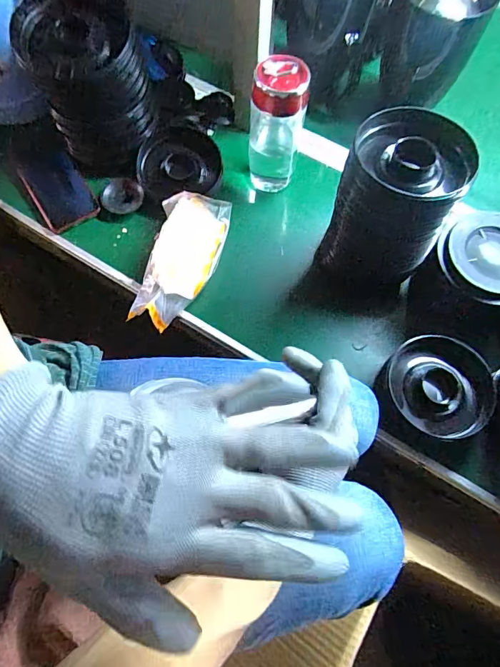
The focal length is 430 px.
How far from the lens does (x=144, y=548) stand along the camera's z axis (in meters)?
0.184

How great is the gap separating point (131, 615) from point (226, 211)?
51.6 cm

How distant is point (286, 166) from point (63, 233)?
1.090 feet

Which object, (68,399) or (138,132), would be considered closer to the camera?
(68,399)

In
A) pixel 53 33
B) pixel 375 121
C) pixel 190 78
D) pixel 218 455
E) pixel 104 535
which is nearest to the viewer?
pixel 104 535

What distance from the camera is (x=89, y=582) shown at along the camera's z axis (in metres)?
0.188

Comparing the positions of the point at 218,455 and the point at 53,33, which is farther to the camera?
the point at 53,33

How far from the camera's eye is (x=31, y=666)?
317 millimetres

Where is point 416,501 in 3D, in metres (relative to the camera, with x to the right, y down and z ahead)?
(0.259, 0.261, 0.670)

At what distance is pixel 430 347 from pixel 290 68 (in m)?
0.373

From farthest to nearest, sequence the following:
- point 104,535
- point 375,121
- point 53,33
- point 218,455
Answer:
point 53,33, point 375,121, point 218,455, point 104,535

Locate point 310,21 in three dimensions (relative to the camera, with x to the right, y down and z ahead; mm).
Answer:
(97, -503, 698)

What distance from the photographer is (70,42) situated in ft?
1.725

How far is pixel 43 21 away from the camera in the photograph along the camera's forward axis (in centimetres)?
52.2

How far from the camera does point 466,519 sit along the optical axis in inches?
25.04

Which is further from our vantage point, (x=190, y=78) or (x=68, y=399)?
(x=190, y=78)

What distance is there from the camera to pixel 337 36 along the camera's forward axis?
0.689 m

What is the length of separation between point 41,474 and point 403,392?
44.1 cm

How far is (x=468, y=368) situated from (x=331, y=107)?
1.625 feet

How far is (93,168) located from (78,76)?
0.496 feet

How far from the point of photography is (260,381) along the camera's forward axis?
22.9 centimetres

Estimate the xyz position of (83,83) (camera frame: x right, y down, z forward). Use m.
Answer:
(-0.210, -0.315, 0.544)

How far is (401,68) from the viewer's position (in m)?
0.667
